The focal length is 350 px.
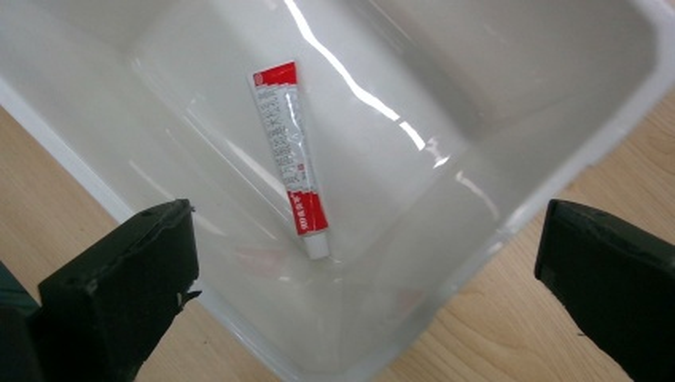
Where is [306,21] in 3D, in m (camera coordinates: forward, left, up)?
(0.238, 0.021, 0.117)

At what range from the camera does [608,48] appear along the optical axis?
0.435ft

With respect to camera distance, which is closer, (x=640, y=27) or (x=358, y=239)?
(x=640, y=27)

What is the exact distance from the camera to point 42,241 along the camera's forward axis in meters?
0.254

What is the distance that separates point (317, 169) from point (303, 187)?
0.017 m

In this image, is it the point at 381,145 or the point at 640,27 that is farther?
the point at 381,145

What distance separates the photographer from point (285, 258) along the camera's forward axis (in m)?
0.246

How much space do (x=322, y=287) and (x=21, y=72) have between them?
0.195m

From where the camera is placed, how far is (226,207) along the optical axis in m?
0.243

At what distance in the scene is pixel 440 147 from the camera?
23.8 cm

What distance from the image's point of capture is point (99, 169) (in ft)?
0.418

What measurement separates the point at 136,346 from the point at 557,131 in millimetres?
159

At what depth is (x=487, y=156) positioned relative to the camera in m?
0.192

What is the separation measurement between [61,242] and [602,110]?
0.333 metres

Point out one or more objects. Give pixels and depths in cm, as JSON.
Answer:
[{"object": "tube", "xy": [290, 159], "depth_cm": 23.7}]

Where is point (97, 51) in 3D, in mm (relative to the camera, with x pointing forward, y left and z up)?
(222, 155, 90)

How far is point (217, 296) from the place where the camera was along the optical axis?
0.123 m

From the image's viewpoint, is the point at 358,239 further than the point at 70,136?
Yes
